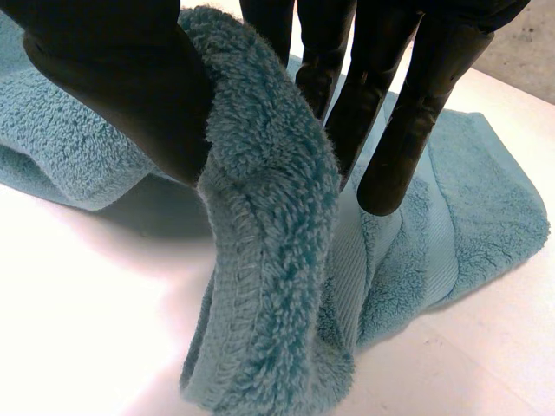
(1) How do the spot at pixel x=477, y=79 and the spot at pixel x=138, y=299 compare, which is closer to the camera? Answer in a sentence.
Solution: Depth-wise, of the spot at pixel x=477, y=79 and the spot at pixel x=138, y=299, the nearer is the spot at pixel x=138, y=299.
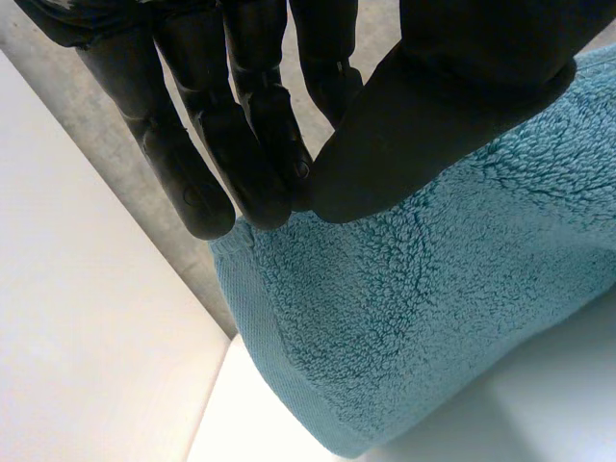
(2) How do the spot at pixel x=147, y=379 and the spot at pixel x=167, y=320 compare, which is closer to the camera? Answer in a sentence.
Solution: Depth-wise, of the spot at pixel x=147, y=379 and the spot at pixel x=167, y=320, the nearer is the spot at pixel x=147, y=379.
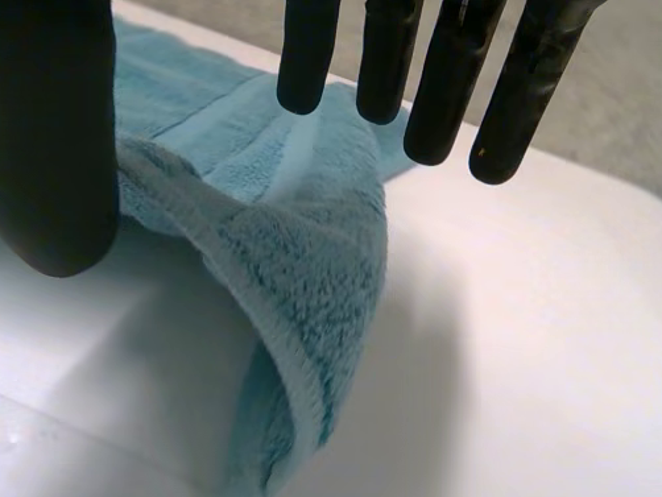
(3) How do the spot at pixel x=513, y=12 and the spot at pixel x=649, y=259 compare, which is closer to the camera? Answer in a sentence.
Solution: Depth-wise, of the spot at pixel x=513, y=12 and the spot at pixel x=649, y=259, the nearer is the spot at pixel x=649, y=259.
